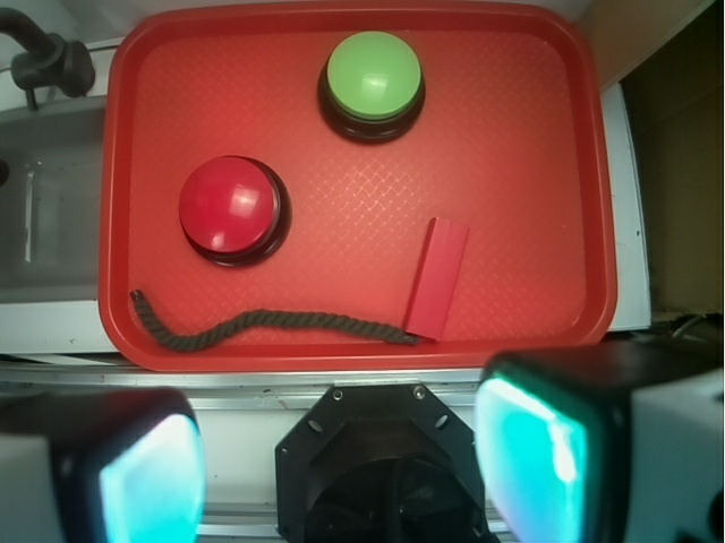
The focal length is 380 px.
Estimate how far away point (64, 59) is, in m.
0.28
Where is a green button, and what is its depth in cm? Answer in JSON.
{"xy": [373, 76], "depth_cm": 27.9}
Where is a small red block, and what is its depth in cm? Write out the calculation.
Pixel: (437, 277)
Edge pixels: (421, 336), (451, 221)
Size in pixels = √((451 − 421)² + (336 − 221)²) = 119 px
True size ≈ 9.3 cm
Depth = focal length × true size ÷ size in pixels = 380 × 9.3 ÷ 119 = 29.7 cm
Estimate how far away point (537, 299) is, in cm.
30.0
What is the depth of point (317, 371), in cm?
28.7
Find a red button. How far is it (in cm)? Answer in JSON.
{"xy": [230, 206], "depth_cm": 26.8}
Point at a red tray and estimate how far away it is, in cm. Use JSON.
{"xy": [521, 147], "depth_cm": 31.1}
